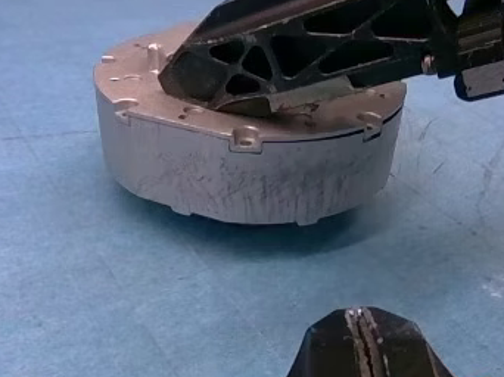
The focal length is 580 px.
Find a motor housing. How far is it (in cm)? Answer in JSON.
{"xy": [252, 165], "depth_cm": 14.8}
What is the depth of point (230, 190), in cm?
15.3
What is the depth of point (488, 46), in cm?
12.6
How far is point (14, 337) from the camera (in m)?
0.13
